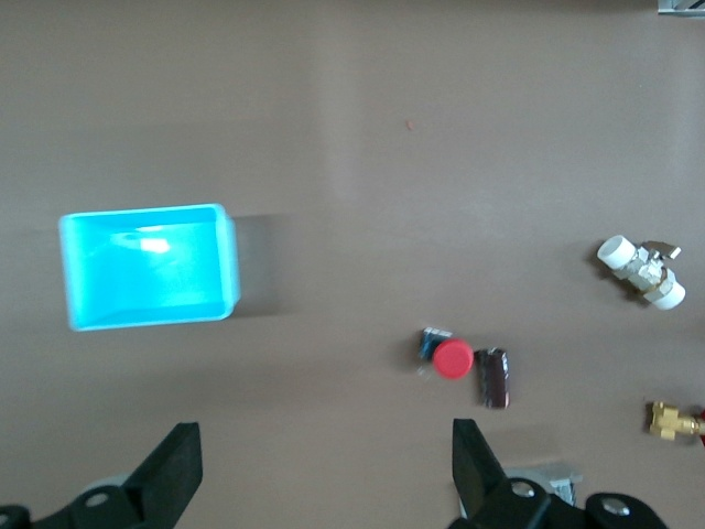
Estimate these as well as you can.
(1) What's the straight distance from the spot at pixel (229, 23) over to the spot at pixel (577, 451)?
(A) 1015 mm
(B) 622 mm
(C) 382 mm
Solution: B
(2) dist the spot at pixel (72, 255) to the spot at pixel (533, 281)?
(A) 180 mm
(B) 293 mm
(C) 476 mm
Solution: C
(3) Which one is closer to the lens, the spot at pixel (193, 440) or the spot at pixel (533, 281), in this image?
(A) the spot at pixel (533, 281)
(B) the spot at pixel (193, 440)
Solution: B
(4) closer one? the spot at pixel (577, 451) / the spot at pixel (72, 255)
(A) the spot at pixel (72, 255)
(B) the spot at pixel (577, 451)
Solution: A
